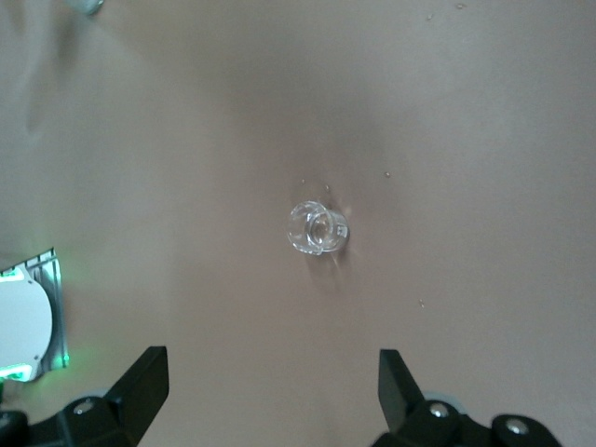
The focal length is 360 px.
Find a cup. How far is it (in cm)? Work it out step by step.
Position in the image: (318, 228)
Edges: (318, 203), (318, 254)
Span in the image = 254 − 203 = 51 px
True span ≈ 5.6 cm
Depth = focal length × true span / span in the image = 360 × 5.6 / 51 = 39.5 cm
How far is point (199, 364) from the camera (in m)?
0.457
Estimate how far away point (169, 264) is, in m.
0.493
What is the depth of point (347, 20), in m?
0.407
